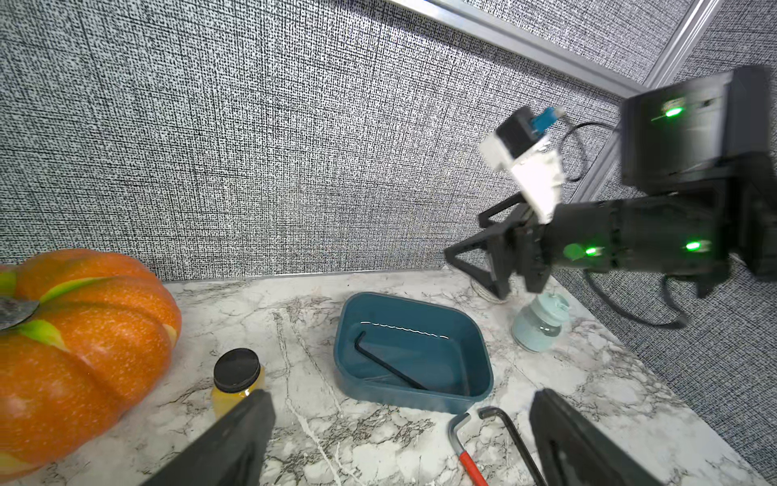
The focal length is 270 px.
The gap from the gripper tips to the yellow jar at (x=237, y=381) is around 26.0 cm.
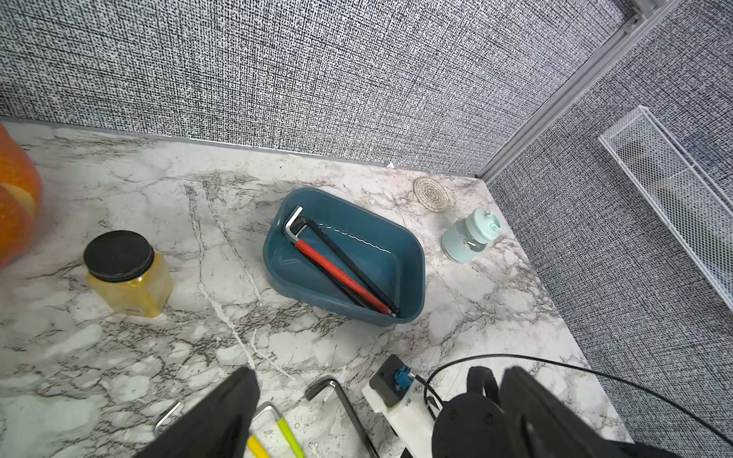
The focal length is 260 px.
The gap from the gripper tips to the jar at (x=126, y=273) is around 24.3 cm.
